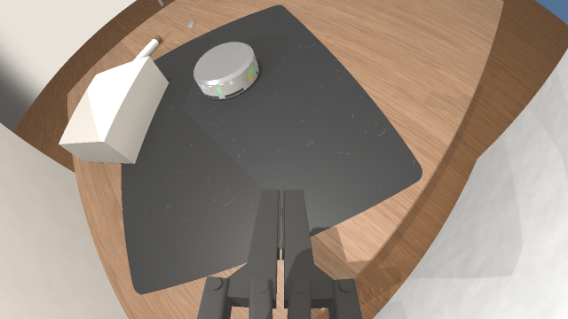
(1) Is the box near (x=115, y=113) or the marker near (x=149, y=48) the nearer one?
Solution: It's the box.
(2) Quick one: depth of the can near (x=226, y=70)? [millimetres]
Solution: Close to 267mm.
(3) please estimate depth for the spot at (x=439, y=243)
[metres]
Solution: The spot at (x=439, y=243) sits about 0.664m away.
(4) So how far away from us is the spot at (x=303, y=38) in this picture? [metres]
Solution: Around 0.325m.
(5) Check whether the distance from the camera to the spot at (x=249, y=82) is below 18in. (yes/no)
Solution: Yes.
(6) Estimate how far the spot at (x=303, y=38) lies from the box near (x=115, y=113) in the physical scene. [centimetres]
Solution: Around 28.3cm.
